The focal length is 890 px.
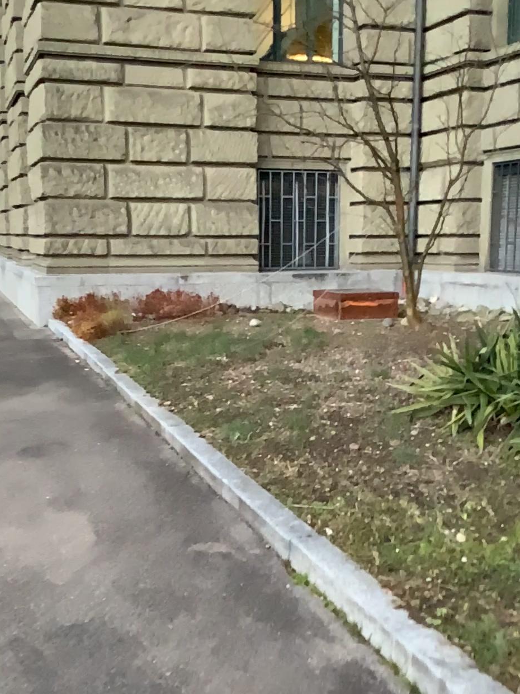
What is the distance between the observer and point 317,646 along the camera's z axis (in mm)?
3054

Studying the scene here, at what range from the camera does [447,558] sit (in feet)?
11.7

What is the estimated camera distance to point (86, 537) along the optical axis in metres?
4.11

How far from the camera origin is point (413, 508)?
418 cm

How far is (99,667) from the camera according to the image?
2.90 metres

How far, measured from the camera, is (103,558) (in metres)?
3.85

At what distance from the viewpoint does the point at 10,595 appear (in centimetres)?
347

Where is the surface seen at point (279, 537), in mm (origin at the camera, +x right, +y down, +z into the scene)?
(86, 840, 3865)

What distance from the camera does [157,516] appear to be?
4387 millimetres

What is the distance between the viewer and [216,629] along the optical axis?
10.4 ft
